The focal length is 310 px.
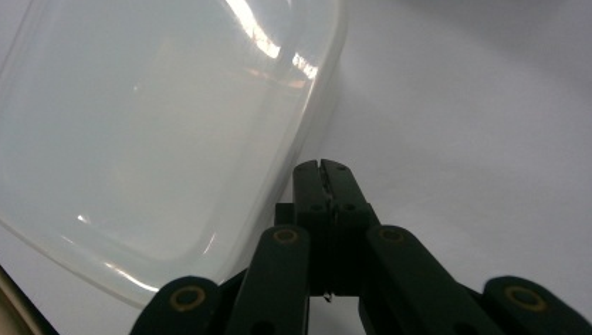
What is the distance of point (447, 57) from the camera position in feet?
0.48

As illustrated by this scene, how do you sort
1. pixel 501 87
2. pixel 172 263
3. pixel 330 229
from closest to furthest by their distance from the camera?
1. pixel 330 229
2. pixel 501 87
3. pixel 172 263

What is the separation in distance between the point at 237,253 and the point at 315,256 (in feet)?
0.28

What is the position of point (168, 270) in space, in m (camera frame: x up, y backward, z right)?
(-0.055, -0.162, -0.068)

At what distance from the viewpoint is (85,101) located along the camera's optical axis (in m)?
0.18

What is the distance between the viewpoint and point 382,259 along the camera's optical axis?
0.07 metres

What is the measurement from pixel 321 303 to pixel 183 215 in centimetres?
8.4

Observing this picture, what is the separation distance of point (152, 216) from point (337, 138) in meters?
0.11

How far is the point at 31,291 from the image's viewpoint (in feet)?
0.58

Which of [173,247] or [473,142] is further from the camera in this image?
[173,247]

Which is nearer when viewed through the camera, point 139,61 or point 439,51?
point 439,51

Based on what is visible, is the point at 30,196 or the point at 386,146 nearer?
the point at 386,146

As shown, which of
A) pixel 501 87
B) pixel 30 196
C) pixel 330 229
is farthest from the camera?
pixel 30 196

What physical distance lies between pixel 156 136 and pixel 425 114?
141 mm

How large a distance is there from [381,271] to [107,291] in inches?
6.53

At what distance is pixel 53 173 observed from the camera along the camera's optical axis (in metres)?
0.18

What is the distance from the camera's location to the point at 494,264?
134mm

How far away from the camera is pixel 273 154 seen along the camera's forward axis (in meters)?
0.16

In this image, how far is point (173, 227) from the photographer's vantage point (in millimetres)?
164

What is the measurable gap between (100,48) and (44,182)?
3.42 inches

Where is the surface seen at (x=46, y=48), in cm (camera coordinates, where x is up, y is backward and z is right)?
(7.4, -19.1, -15.7)

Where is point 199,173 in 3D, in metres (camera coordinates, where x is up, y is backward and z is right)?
(-0.003, -0.164, -0.051)

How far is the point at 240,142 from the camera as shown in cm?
16.1
